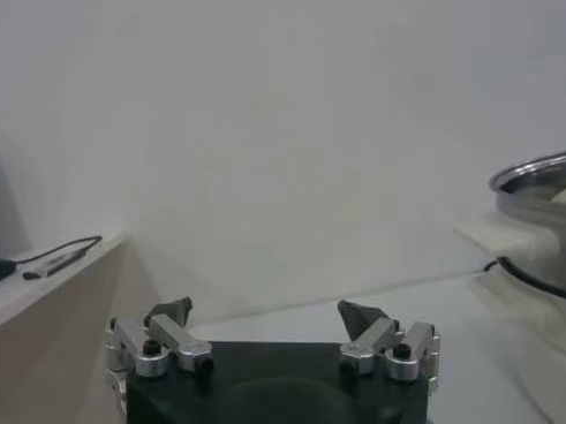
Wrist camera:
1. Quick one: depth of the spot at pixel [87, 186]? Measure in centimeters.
Somewhere near 67.0 cm.
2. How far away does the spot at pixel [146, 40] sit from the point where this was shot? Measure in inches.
The spot at pixel [146, 40] sits about 24.4 in away.
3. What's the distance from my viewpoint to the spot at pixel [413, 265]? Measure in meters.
0.689 m, roughly.
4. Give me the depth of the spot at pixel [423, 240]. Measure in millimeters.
About 680 mm.
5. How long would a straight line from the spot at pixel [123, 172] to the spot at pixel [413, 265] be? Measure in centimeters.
Around 54.3 cm, point to point.
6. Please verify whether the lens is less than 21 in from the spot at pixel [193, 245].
no
